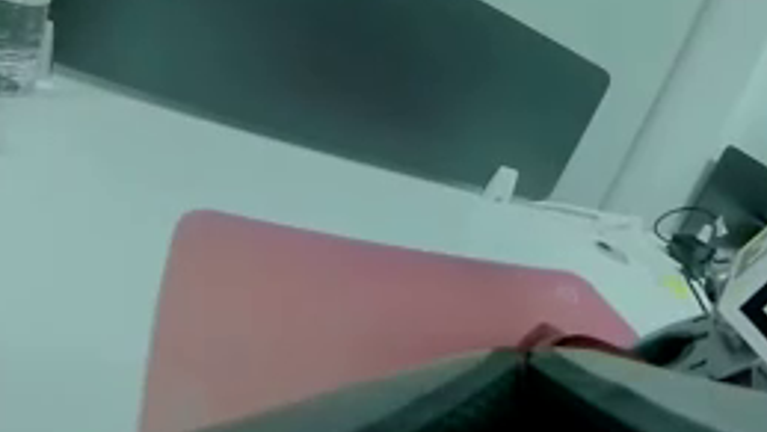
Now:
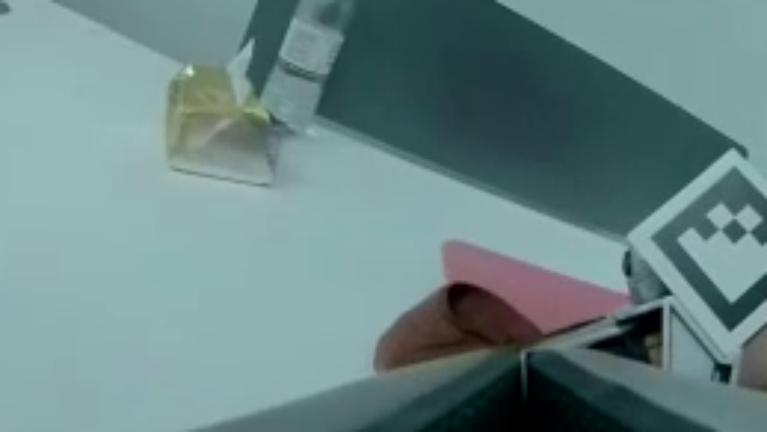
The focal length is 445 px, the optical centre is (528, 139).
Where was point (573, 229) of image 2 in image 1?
[388, 176]
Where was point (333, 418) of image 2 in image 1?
on the gripper
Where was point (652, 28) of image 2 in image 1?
out of view
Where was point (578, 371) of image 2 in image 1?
on the gripper
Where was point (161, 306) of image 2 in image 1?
out of view
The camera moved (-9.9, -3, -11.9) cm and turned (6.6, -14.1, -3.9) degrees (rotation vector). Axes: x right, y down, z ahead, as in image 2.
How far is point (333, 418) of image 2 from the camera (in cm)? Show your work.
Same point in image 1: it moves with the camera, so can't triangulate
Estimated depth: about 6.9 cm
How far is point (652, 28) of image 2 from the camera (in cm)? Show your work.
Same point in image 1: out of view, so can't triangulate
Estimated depth: about 94.2 cm
